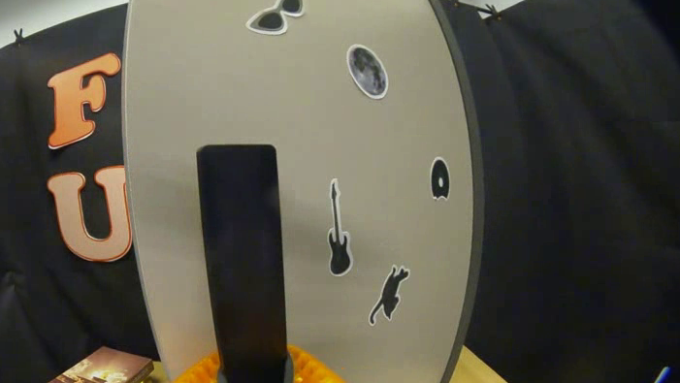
How far is the spot at 4,320 from the spot at 96,104 (mm)? Roughly is fine. Return JSON.
Answer: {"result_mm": 763}
How far is the spot at 20,146 from the spot at 69,126 (mm)? Roughly is fine. Return JSON.
Answer: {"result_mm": 206}
How far is the spot at 73,137 from the spot at 64,288 (mm)? Roughly is fine. Return JSON.
Answer: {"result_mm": 479}
Give the depth of the spot at 20,146 relative to the camera. In mm, please. Roughly is fine. Return JSON.
Answer: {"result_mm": 550}
How far does the camera sit from the spot at 4,320 (mm)? Roughly is fine. Return JSON.
Answer: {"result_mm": 418}
How far does the camera sit from the spot at 96,104 (mm)? Roughly is fine. Return JSON.
Answer: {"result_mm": 601}
For this image, determine the depth of the spot at 64,288. In mm, please. Roughly is fine. Return JSON.
Answer: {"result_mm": 571}
